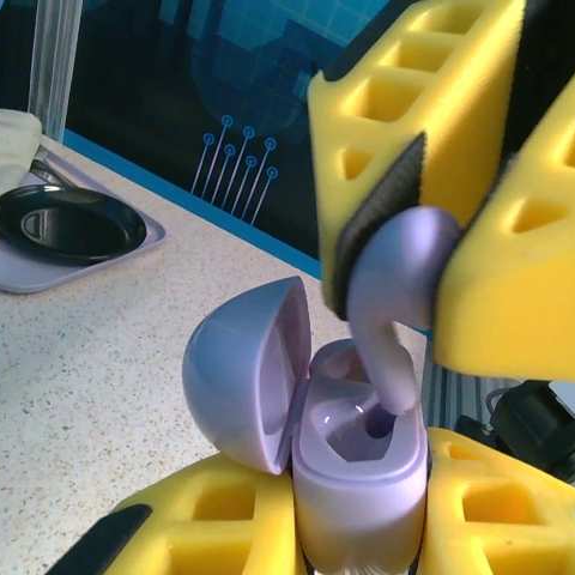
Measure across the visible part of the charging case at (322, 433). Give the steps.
True size ≈ 4.7 cm
Endpoints: (218, 308), (418, 549)
Size in pixels = sqrt((418 - 218)^2 + (549 - 308)^2) = 313 px
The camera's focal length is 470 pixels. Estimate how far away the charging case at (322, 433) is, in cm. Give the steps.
Depth = focal length * true size / size in pixels = 470 * 4.7 / 313 = 7.1 cm
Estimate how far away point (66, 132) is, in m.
0.753
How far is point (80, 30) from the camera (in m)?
0.682
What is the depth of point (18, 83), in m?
0.676
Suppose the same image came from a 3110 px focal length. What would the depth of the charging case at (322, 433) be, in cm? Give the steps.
Depth = focal length * true size / size in pixels = 3110 * 4.7 / 313 = 46.7 cm
